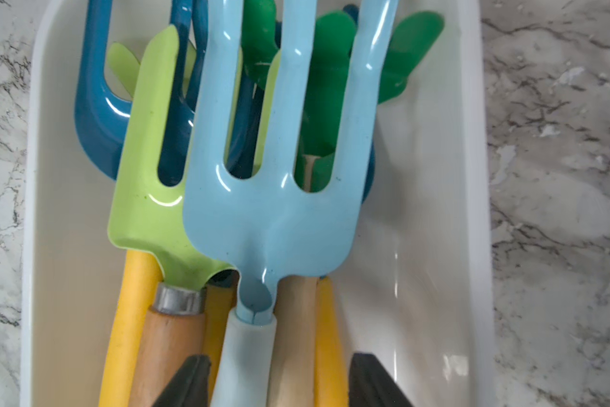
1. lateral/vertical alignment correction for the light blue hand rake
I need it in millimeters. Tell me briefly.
2 mm right and 30 mm up in the gripper's frame.
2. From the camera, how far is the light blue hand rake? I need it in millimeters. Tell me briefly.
Estimated at 107 mm.
